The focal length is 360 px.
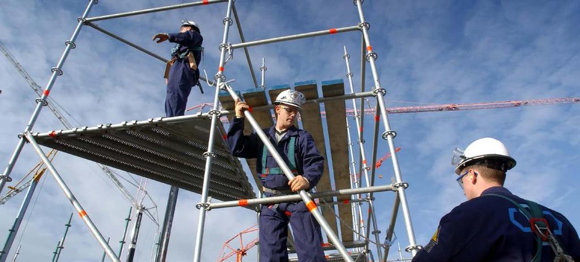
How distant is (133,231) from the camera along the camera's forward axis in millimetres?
12992

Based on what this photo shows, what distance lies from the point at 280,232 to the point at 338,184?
10.3ft

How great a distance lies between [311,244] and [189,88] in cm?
380

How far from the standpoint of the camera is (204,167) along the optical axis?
623cm

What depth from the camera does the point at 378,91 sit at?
4.44 meters

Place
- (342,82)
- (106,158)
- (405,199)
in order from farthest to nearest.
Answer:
(106,158)
(342,82)
(405,199)

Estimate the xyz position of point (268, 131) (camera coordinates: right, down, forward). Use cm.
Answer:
(-27, 1, 450)

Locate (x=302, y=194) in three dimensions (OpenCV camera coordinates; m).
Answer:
(0.12, 0.62, 3.48)

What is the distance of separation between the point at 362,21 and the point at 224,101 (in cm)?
238

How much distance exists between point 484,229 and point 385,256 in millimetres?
4015

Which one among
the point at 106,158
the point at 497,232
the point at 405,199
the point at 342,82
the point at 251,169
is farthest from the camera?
the point at 251,169

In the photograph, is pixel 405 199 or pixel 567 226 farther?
pixel 405 199

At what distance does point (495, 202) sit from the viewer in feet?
7.00

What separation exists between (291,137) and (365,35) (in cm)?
198

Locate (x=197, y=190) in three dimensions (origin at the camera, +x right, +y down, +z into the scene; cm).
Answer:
(-181, 117, 704)

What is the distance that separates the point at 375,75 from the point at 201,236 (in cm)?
285

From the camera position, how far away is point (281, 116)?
450cm

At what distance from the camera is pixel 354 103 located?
8.92 metres

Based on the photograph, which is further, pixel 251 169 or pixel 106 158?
pixel 251 169

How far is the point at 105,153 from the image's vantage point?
5676 millimetres

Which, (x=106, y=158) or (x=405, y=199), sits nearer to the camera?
(x=405, y=199)

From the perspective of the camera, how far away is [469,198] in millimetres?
2766

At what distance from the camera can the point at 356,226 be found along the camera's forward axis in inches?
421
